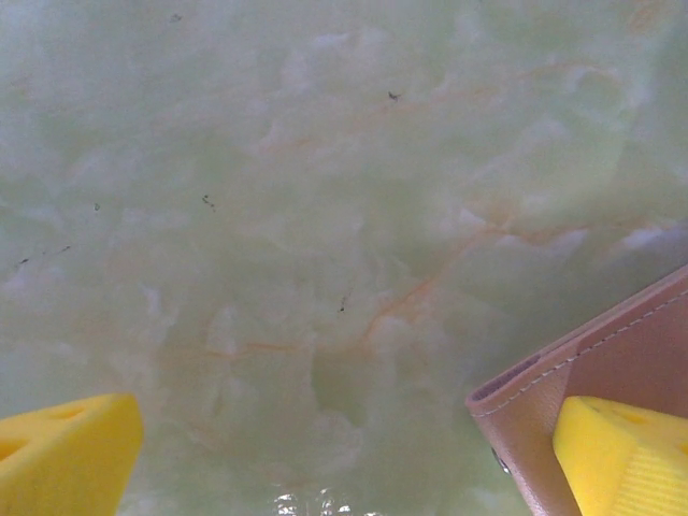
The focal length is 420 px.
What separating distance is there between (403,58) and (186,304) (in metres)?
0.082

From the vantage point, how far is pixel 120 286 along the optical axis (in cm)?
10.7

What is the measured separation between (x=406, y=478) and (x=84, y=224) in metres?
0.103

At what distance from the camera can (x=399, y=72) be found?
104 millimetres

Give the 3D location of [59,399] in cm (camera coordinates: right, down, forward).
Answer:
(-7.3, 3.6, 10.7)

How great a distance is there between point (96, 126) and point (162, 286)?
0.045m

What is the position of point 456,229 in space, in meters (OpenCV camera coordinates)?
(0.027, -0.007, 0.103)

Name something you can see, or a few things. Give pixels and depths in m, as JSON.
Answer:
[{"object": "card holder", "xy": [581, 376], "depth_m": 0.091}]

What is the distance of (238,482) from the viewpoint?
10.4cm

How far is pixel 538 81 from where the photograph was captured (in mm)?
103

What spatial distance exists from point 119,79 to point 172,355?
0.072m

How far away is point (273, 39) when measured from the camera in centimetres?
10.6

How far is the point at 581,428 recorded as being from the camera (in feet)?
0.269

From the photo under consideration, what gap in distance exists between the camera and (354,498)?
102 millimetres

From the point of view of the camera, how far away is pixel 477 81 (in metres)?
0.103
